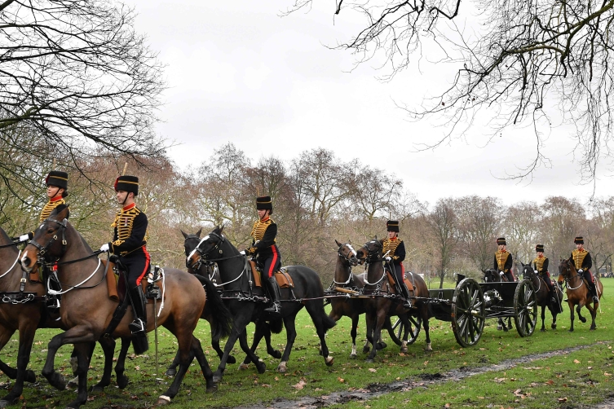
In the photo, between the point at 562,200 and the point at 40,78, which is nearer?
the point at 40,78

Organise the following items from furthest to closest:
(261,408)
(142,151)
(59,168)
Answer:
1. (59,168)
2. (142,151)
3. (261,408)

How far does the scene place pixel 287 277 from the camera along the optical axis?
11.3m

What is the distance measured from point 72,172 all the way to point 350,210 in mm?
22658

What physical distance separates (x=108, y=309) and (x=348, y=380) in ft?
12.5

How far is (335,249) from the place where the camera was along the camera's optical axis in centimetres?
3781

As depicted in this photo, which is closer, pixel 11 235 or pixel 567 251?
pixel 11 235

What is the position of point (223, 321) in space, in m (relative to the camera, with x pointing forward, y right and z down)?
(10.13, -1.31, 1.85)

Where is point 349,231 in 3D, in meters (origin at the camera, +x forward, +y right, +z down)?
(42.27, 2.82, 1.81)

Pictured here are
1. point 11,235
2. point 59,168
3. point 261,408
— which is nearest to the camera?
point 261,408

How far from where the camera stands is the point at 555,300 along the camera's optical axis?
1768 cm

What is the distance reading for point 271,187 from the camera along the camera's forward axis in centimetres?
3578

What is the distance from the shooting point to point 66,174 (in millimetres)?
8542

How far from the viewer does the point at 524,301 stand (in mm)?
15776

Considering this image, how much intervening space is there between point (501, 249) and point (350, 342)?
213 inches

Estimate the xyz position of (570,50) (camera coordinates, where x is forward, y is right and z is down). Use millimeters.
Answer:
(6167, 2588, -1518)

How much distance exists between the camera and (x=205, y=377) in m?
9.07

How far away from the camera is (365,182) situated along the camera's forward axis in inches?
1726

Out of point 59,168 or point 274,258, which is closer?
point 274,258

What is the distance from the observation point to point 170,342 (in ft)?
50.2

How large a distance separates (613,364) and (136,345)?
768cm

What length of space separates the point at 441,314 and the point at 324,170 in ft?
95.1

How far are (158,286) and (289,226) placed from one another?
28.1 metres
